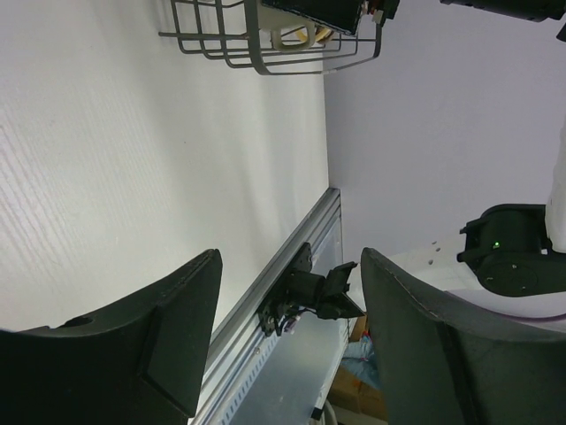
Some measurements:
- Which way should I jog the tool to line it up with the rack at x=218, y=30, left or right?
- Left.
- Tell me the along-axis distance from the gripper's tips to the rack at x=218, y=30. Give it in centimeters. A rough figure will do.
- 27 centimeters.
